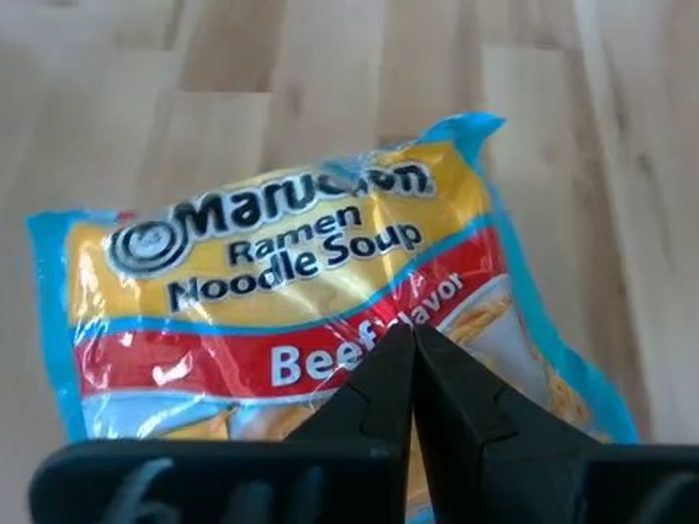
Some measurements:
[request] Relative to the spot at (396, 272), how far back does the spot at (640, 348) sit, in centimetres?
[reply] 2.9 centimetres
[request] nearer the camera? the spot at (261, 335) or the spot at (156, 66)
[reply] The spot at (261, 335)
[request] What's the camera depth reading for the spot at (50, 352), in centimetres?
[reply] 12.8 centimetres
